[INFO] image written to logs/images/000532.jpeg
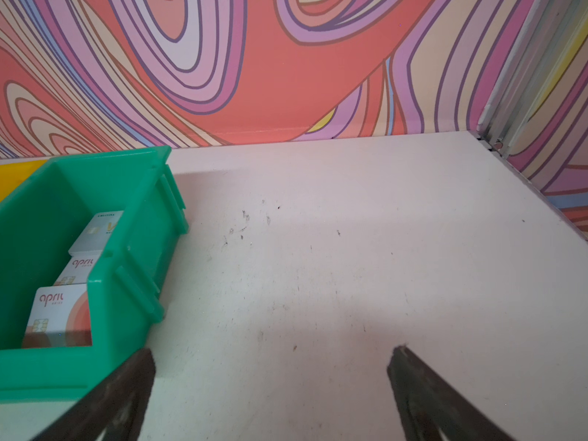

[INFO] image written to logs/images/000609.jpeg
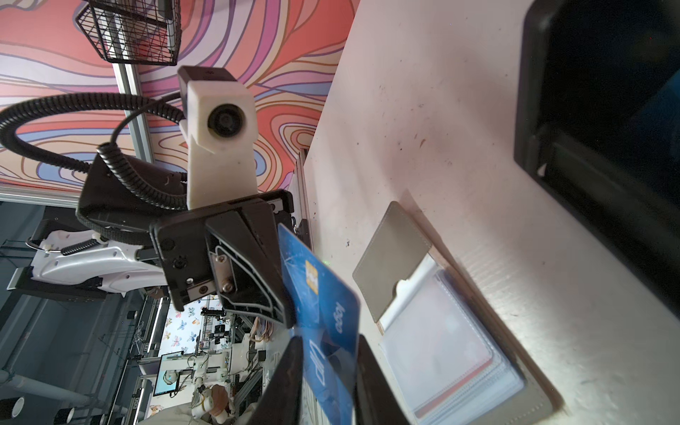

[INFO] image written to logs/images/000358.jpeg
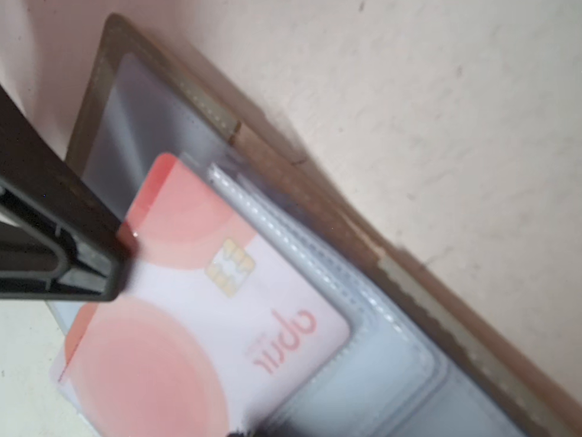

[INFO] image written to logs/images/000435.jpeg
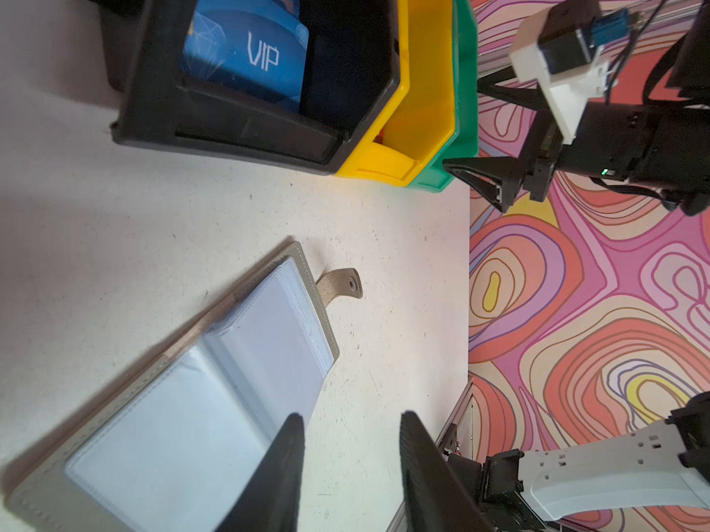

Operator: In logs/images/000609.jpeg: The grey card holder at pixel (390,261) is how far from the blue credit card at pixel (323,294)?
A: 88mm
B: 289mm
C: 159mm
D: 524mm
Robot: C: 159mm
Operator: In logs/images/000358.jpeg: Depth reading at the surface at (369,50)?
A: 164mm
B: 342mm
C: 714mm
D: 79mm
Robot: D: 79mm
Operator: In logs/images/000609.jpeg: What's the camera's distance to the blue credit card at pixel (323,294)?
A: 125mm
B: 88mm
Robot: B: 88mm
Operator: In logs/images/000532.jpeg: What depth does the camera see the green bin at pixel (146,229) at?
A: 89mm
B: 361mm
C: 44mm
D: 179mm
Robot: D: 179mm
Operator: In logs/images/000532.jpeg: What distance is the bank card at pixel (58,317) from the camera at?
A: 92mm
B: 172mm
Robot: B: 172mm
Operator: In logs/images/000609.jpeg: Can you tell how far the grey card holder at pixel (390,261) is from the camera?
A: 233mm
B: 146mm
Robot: A: 233mm
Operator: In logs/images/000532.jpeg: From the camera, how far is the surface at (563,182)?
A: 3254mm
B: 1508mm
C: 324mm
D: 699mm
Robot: C: 324mm
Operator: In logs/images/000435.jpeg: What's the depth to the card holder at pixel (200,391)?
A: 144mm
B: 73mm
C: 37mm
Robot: A: 144mm
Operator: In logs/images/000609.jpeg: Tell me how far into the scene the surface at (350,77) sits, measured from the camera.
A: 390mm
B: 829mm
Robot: A: 390mm
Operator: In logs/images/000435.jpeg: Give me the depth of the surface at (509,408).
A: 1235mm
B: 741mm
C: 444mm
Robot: B: 741mm
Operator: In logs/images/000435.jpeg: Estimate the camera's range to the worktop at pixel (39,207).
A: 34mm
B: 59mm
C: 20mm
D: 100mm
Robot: D: 100mm
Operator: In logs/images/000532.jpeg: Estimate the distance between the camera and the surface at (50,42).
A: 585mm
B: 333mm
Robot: B: 333mm
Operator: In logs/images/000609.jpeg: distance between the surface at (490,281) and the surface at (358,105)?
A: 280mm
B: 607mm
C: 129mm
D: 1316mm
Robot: A: 280mm
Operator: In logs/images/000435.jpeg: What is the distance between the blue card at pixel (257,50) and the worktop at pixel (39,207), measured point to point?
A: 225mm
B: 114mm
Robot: B: 114mm
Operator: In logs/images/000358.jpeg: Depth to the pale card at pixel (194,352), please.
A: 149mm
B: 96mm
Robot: B: 96mm
